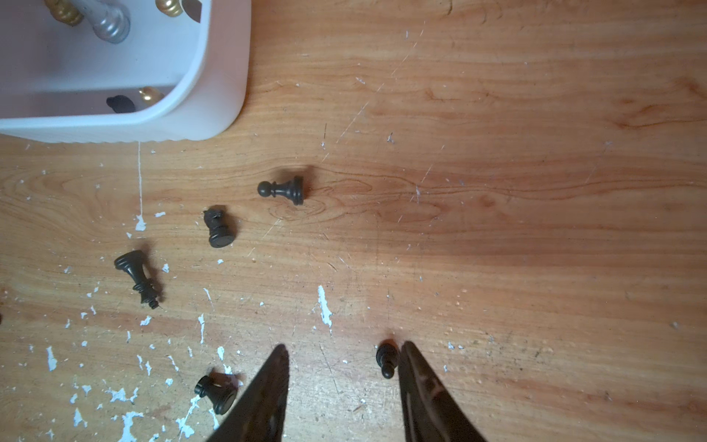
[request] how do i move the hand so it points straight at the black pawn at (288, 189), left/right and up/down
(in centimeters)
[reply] left: 4.5 cm, up: 2.1 cm
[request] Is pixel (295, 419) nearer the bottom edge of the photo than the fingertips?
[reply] yes
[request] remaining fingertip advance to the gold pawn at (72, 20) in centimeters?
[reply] 22.2 cm
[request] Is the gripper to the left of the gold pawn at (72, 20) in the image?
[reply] no
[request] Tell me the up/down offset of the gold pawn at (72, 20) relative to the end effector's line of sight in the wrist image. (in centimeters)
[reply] up: 13.7 cm
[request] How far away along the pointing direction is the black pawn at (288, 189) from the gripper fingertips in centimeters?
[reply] 11.3 cm
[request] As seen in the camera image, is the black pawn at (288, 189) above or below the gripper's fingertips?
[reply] above
